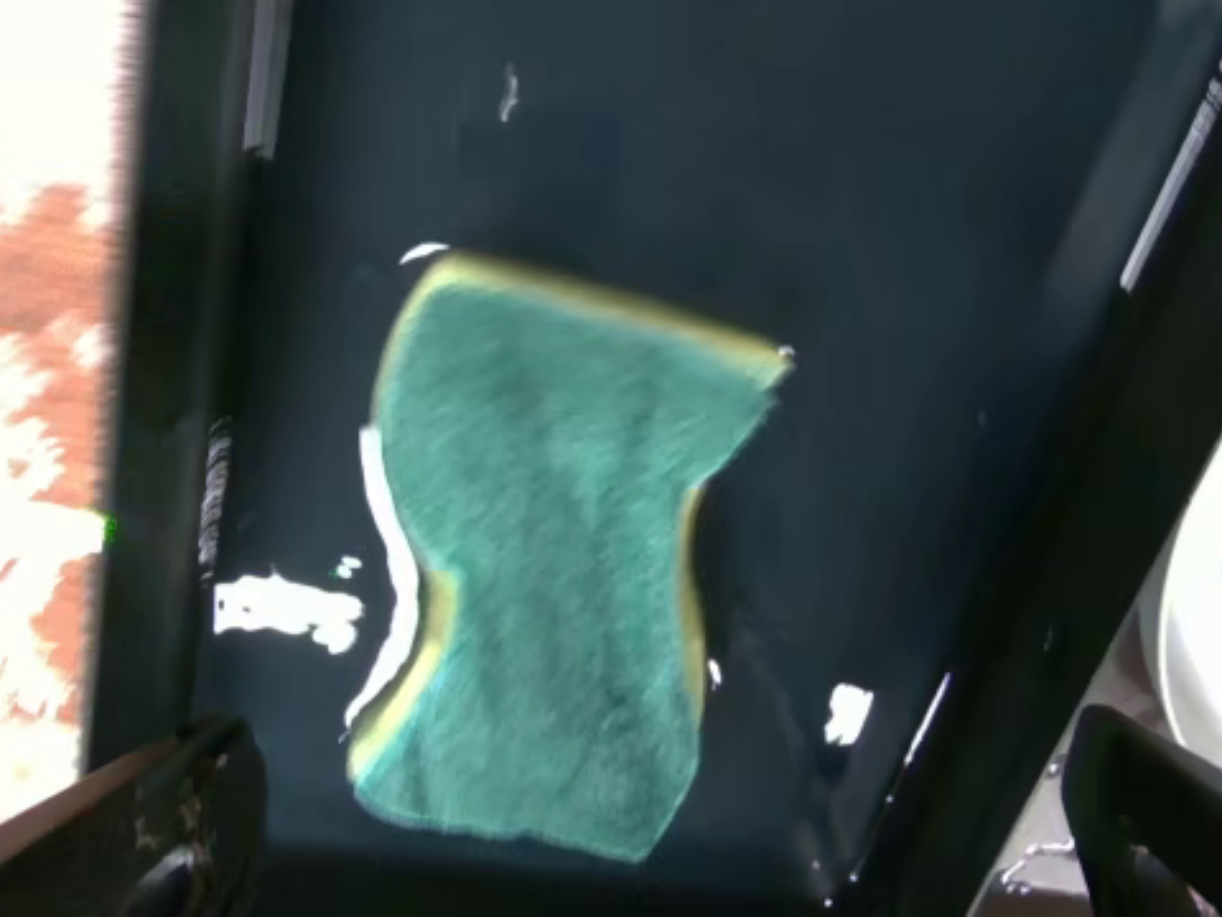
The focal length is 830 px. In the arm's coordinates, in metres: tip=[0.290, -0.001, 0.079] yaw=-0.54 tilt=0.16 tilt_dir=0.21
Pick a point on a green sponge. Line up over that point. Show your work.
Green sponge: at (566, 403)
Going straight down, the gripper lands at: (621, 536)
Gap right in the image ≈ -0.009 m
Gap up in the image ≈ 0.025 m
Image right, in the arm's axes = (cos(yaw), sin(yaw)) = (cos(-0.54), sin(-0.54)) = (0.858, -0.514)
Image up, in the arm's axes = (-sin(yaw), cos(yaw)) = (0.514, 0.858)
Move = gap right × image right + gap up × image up = -0.009 × (0.858, -0.514) + 0.025 × (0.514, 0.858) = (0.005, 0.026) m
Target = tip + move = (0.290, -0.001) + (0.005, 0.026) = (0.295, 0.025) m
Distance to move = √(0.005² + 0.026²) = 0.026 m
Lined up already (within 0.02 m)? 0.026 ≥ 0.02, so no
